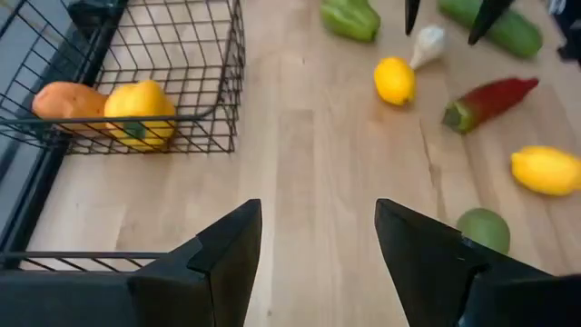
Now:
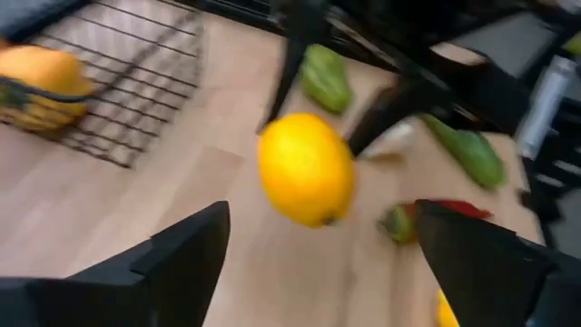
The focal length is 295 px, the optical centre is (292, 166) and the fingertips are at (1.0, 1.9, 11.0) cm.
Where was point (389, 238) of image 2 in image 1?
[454, 132]
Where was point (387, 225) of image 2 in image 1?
[448, 123]
